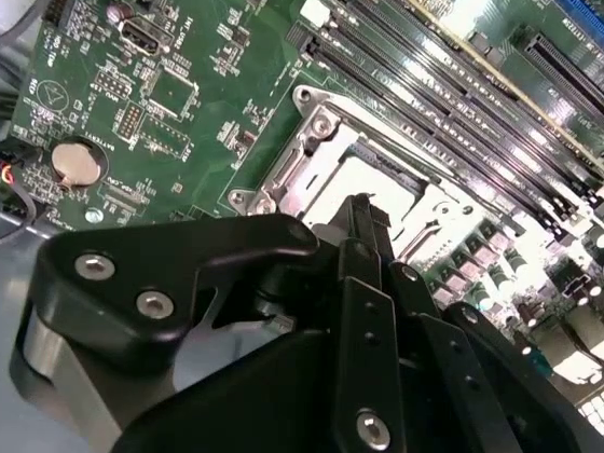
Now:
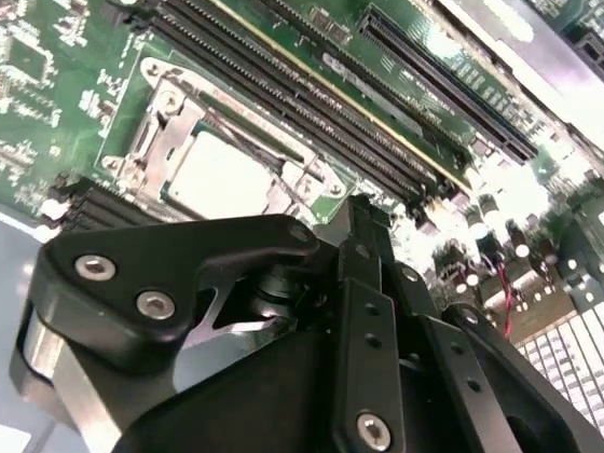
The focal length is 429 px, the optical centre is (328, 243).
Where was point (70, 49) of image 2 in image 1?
[221, 79]
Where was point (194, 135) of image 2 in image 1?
[341, 160]
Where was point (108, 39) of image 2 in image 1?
[263, 68]
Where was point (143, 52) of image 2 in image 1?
[297, 80]
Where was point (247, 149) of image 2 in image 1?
[391, 173]
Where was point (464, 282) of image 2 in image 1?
[585, 294]
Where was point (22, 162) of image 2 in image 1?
[136, 202]
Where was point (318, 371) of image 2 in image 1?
on the gripper
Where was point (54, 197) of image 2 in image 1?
hidden
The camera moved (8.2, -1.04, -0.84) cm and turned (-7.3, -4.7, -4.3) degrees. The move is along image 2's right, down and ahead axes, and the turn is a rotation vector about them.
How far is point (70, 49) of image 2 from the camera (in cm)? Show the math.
In image 1: (221, 79)
Lens distortion: small
Without the rotation = (221, 79) rotated by (7.3, 4.7, 4.3) degrees = (268, 9)
Shift in x = 268 - 70 = 198 px
Pixels from centre = 268 - 328 = -60 px
Depth = (focal length * move right - pixels from centre * move ahead) / shift = (429 * 8.2 - (-60) * (-0.84)) / 198 = (3517.8 - 50.4) / 198 = 3467.4 / 198 = 17.5 cm
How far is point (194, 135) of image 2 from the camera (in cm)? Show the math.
In image 1: (341, 160)
Lens distortion: small
Without the rotation = (341, 160) rotated by (7.3, 4.7, 4.3) degrees = (386, 103)
Shift in x = 386 - 194 = 192 px
Pixels from centre = 386 - 328 = 58 px
Depth = (focal length * move right - pixels from centre * move ahead) / shift = (429 * 8.2 - 58 * (-0.84)) / 192 = (3517.8 - (-48.72)) / 192 = 3566.52 / 192 = 18.6 cm
